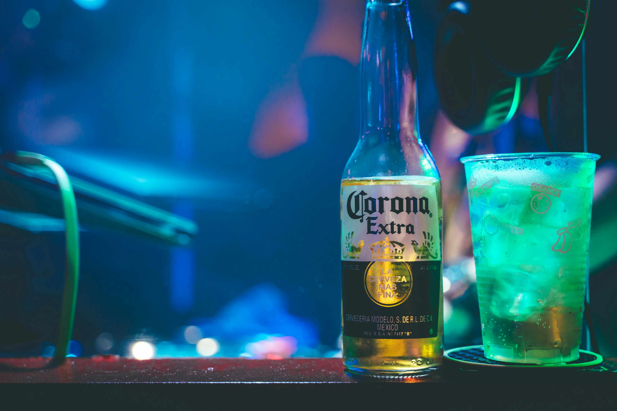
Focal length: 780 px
camera-to-black rubber coaster distance: 473 mm
foreground pick, the surface at (299,25) vs the white bottle label: the white bottle label
distance camera to the green drink: 467 mm
proximity winner the surface at (53,283) vs the black label band: the black label band
the white bottle label at (390,224) / the green drink at (531,251) distance: 86 mm
the surface at (137,21) depth from viewpoint: 575 mm
depth at the surface at (35,101): 579 mm
